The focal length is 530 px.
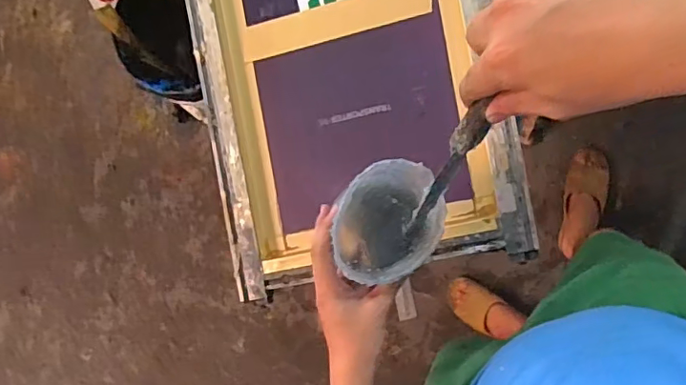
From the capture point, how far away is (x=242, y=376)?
4.746 feet

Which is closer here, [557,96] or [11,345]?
[557,96]

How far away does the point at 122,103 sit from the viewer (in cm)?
153.7

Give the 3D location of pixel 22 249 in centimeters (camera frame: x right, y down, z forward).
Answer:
(-93.5, 17.1, 166.8)

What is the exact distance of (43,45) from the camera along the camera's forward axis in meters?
1.628

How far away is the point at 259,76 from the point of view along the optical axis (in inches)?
28.91

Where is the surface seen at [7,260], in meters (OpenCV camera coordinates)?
(-0.982, 0.205, 1.675)

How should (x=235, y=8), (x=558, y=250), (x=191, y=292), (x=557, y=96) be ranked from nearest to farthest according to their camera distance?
(x=557, y=96), (x=235, y=8), (x=558, y=250), (x=191, y=292)

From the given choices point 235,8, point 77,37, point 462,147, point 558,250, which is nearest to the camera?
point 462,147

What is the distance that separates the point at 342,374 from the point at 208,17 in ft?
1.662

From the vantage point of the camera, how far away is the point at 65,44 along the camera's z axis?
1616 millimetres

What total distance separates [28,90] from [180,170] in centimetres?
54.0

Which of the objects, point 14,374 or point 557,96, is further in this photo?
point 14,374

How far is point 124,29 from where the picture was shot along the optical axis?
46.08 inches

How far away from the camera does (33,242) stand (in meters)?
1.664

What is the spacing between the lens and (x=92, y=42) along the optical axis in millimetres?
1590

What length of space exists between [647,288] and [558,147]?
0.808m

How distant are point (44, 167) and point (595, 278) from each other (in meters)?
1.639

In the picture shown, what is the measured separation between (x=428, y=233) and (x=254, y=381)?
108.8 cm

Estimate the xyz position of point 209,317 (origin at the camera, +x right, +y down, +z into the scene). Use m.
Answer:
(-0.352, 0.337, 1.455)

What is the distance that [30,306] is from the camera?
1610mm

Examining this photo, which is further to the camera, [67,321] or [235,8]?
[67,321]

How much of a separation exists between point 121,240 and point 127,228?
38mm
